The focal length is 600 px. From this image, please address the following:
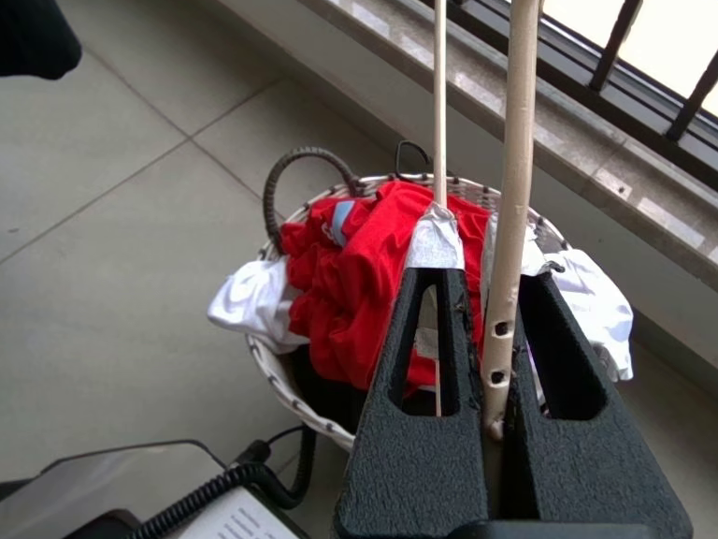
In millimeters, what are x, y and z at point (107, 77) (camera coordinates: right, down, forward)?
(-506, -392, 1281)

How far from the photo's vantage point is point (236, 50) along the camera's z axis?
131.3 centimetres

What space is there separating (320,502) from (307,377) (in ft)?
0.890

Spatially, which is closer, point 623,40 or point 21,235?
point 623,40

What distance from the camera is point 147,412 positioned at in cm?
94.6

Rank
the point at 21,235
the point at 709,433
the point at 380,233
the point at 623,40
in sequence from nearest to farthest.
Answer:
1. the point at 380,233
2. the point at 623,40
3. the point at 709,433
4. the point at 21,235

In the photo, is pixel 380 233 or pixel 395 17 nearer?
pixel 380 233

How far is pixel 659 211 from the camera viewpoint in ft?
2.522

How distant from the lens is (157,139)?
1.201 meters

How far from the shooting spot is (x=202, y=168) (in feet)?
3.825

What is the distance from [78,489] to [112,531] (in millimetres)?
58

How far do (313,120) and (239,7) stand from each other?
271 millimetres

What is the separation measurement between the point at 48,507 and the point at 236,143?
0.729 m

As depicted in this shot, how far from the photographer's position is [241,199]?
113.0cm

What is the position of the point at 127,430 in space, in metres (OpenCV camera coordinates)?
(-0.333, 0.234, 0.933)

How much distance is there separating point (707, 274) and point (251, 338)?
0.571 meters

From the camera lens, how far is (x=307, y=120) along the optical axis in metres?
1.215

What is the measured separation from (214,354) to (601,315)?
0.612m

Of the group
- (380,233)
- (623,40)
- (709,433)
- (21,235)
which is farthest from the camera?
(21,235)

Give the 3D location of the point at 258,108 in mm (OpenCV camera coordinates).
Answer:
(-196, -323, 1232)

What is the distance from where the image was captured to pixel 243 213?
111.4cm

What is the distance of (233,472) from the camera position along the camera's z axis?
0.636m

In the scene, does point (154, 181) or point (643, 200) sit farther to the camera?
point (154, 181)
